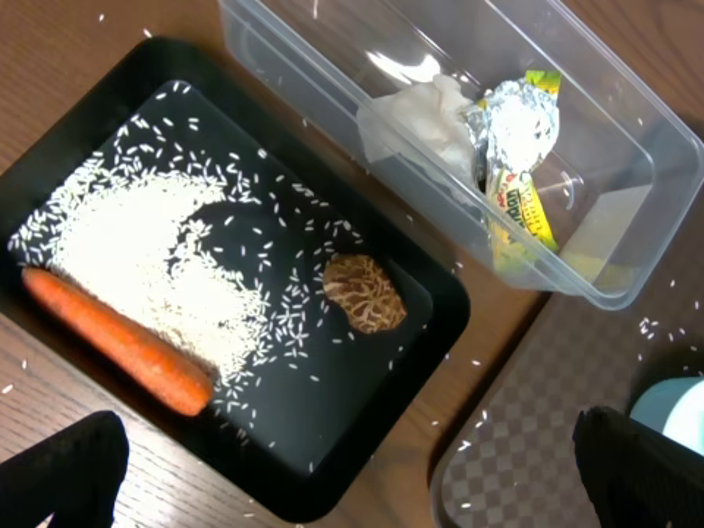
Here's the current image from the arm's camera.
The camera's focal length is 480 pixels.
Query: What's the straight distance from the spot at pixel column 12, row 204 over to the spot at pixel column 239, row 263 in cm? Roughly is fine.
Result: 14 cm
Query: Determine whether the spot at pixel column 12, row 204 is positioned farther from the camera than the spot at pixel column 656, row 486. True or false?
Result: true
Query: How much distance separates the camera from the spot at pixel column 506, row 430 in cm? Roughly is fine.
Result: 36 cm
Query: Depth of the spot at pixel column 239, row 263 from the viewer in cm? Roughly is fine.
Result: 32 cm
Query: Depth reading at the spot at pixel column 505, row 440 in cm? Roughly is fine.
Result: 36 cm
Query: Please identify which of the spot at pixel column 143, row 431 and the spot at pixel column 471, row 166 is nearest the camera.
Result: the spot at pixel column 143, row 431
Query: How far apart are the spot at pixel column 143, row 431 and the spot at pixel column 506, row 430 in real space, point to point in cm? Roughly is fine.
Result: 26 cm
